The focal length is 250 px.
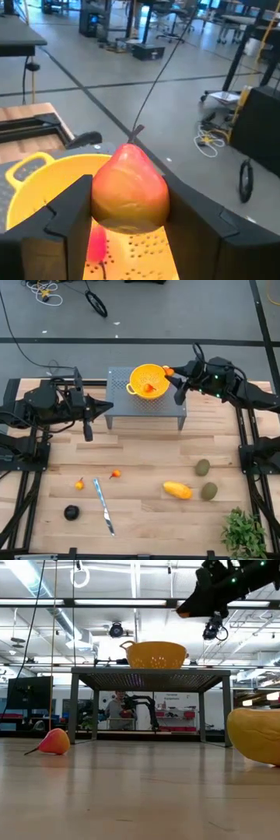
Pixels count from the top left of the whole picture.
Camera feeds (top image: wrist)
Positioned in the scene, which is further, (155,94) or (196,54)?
(196,54)

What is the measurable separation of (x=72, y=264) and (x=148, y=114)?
2739mm

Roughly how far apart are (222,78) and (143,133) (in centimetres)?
241.0

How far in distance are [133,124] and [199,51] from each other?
369.5 centimetres

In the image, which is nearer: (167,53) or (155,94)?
(155,94)

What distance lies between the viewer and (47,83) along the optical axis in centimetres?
300.1

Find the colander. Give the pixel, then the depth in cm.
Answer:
(29, 194), 21.6 cm

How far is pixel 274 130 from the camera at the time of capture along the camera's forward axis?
7.079ft

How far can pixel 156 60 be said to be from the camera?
178.89 inches

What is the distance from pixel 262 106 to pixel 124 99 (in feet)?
4.763

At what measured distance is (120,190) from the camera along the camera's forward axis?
91 mm

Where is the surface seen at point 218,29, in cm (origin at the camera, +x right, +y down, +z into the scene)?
(202.0, -288.9, 693.0)

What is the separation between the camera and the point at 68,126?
2.292 metres

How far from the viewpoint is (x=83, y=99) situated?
2.816 m

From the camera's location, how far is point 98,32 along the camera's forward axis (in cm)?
505.7

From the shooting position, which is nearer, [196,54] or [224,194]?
[224,194]

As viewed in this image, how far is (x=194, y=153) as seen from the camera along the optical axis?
2321mm

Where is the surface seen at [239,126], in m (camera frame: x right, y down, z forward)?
(0.873, -0.115, 2.382)
